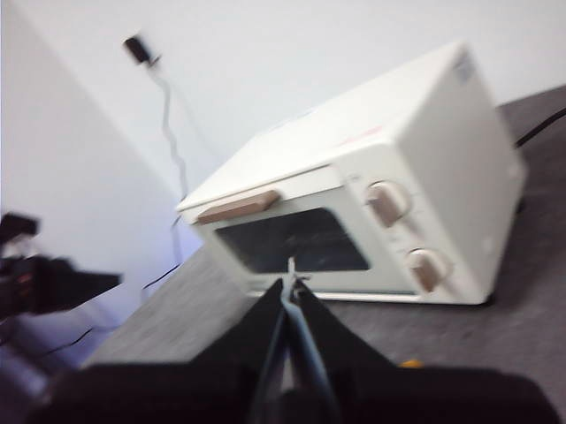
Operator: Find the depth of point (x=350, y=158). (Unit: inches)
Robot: About 12.6 inches from the camera.
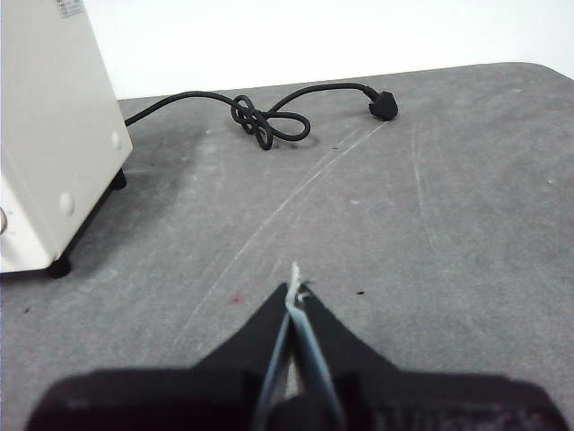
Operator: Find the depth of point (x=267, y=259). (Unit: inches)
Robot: About 12.8 inches from the camera.
